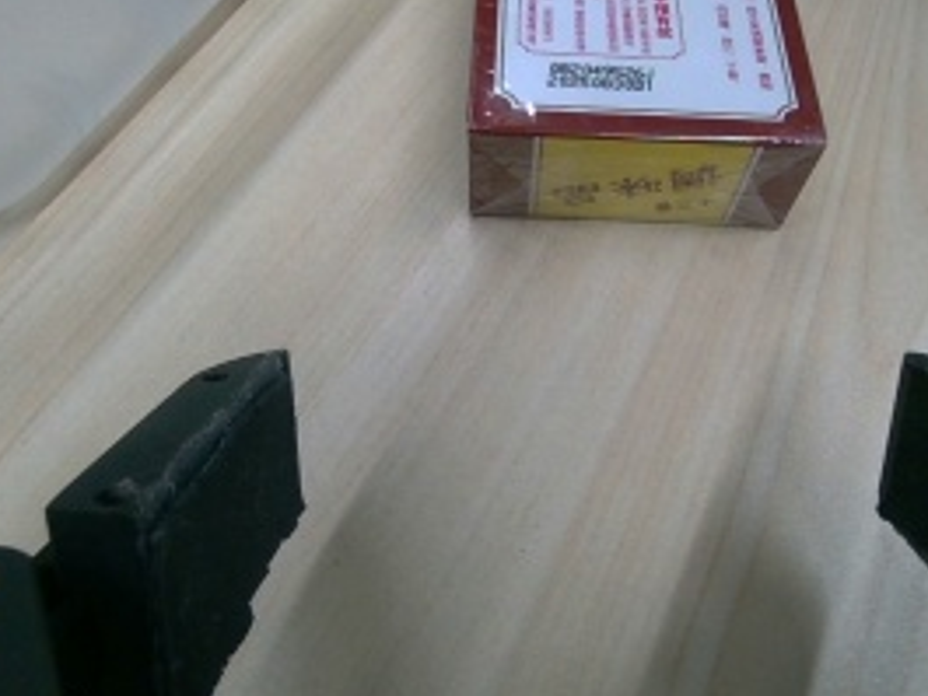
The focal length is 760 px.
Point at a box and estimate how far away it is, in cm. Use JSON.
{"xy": [646, 120], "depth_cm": 12.4}
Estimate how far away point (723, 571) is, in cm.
11.4
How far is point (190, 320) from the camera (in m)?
0.129
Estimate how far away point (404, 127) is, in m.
0.151
